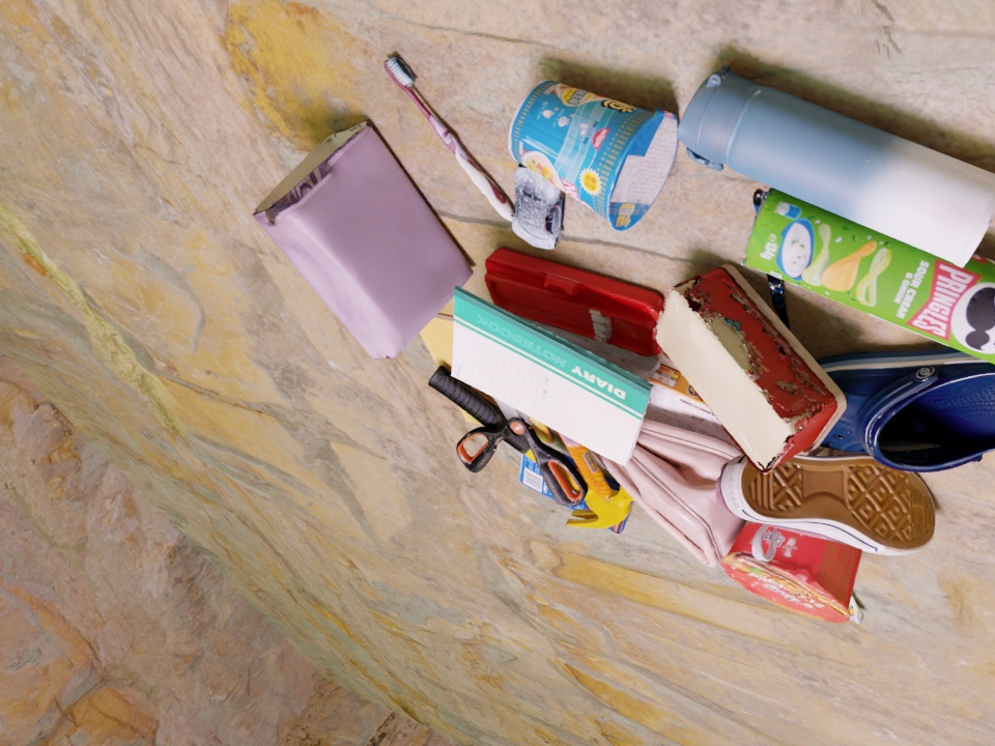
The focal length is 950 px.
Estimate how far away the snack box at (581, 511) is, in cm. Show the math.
Edges: (518, 479), (627, 519)
Physical size across the line of sight: about 15.4 cm
Size in the image = sqrt((627 - 518)^2 + (519 - 479)^2) = 116 px
Distance from the camera = focal length * physical size / size in the image = 950 * 15.4 / 116 = 126.1 cm
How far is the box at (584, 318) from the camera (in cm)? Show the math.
Edges: (483, 278), (655, 334)
Physical size across the line of sight: about 18.0 cm
Size in the image = sqrt((655 - 483)^2 + (334 - 278)^2) = 181 px
Distance from the camera = focal length * physical size / size in the image = 950 * 18.0 / 181 = 94.5 cm
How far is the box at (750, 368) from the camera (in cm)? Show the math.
Edges: (680, 282), (812, 448)
Physical size across the line of sight: about 18.0 cm
Size in the image = sqrt((812 - 680)^2 + (448 - 282)^2) = 212 px
Distance from the camera = focal length * physical size / size in the image = 950 * 18.0 / 212 = 80.7 cm
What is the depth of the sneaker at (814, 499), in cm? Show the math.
Edges: (723, 467), (935, 524)
Physical size across the line of sight: about 20.6 cm
Size in the image = sqrt((935 - 723)^2 + (524 - 467)^2) = 220 px
Distance from the camera = focal length * physical size / size in the image = 950 * 20.6 / 220 = 89.0 cm
